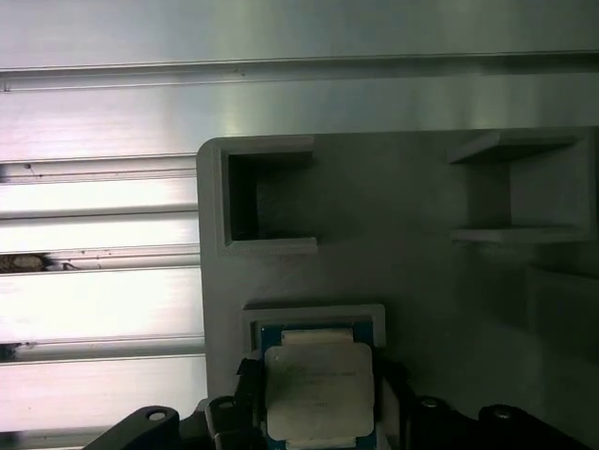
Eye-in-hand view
(1) Work out whether the surface at (435,287) or the surface at (261,396) is the more distant one. Format: JSON
Solution: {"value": "surface at (435,287)"}
(2) Distance between the surface at (96,98) and the surface at (261,396) please
(in inches) Format: JSON
Solution: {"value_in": 5.6}
(3) Does the surface at (413,198) lie beyond 9 in of the camera? Format: JSON
Solution: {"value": false}
(4) Check whether the distance from the camera to the surface at (96,98) is below 9.1 in. Format: JSON
Solution: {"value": true}
(5) Measure the surface at (413,198) to the surface at (116,244), straight line. (in inches) Format: JSON
Solution: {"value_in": 5.2}
(6) Need depth of the surface at (410,88) from the camera. (in inches) Format: JSON
Solution: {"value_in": 6.5}
(7) Estimate how far from the lens the surface at (431,219) is. (in inches) Format: JSON
Solution: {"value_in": 6.3}
